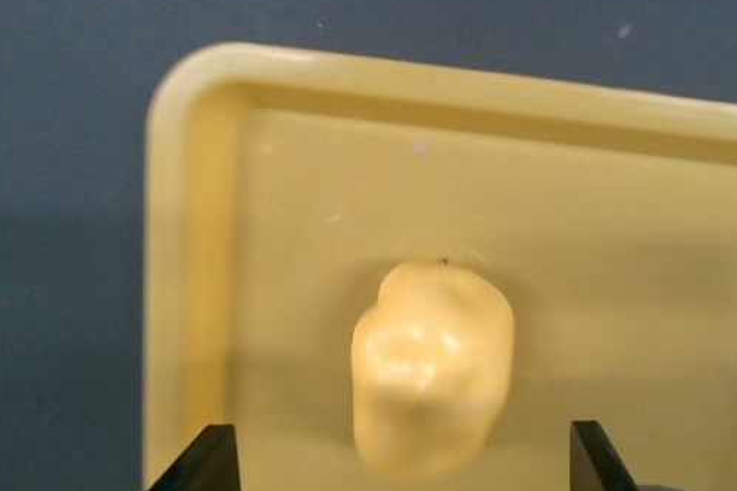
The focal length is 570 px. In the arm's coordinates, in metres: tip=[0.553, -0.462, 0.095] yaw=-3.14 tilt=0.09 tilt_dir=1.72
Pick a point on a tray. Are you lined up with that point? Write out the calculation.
Tray: pixel (696, 260)
Going straight down, the gripper lands at: (411, 398)
Gap right in the picture ~ 0.126 m
Gap up in the picture ~ 0.037 m
Picture right, in the arm's axes = (cos(yaw), sin(yaw)) = (cos(-3.14), sin(-3.14)) = (-1.000, -0.002)
Picture up, in the arm's axes = (-sin(yaw), cos(yaw)) = (0.002, -1.000)
Move = gap right * picture right + gap up * picture up = 0.126 * (-1.000, -0.002) + 0.037 * (0.002, -1.000) = (-0.126, -0.037) m
New position = tip + move = (0.553, -0.462) + (-0.126, -0.037) = (0.427, -0.499) m
Length of the move = sqrt((-0.126)**2 + (-0.037)**2) = 0.131 m
Lined up (within 0.02 m)? 0.131 >= 0.02, so no
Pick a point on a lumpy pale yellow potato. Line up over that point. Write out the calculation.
Lumpy pale yellow potato: pixel (431, 344)
Going straight down, the gripper lands at: (411, 398)
Gap right in the picture ~ 0.007 m
Gap up in the picture ~ 0.019 m
Picture right, in the arm's axes = (cos(yaw), sin(yaw)) = (cos(-3.14), sin(-3.14)) = (-1.000, -0.002)
Picture up, in the arm's axes = (-sin(yaw), cos(yaw)) = (0.002, -1.000)
Move = gap right * picture right + gap up * picture up = 0.007 * (-1.000, -0.002) + 0.019 * (0.002, -1.000) = (-0.007, -0.019) m
New position = tip + move = (0.553, -0.462) + (-0.007, -0.019) = (0.546, -0.481) m
Length of the move = sqrt((-0.007)**2 + (-0.019)**2) = 0.02025 m
Lined up already (within 0.02 m)? 0.02025 >= 0.02, so no
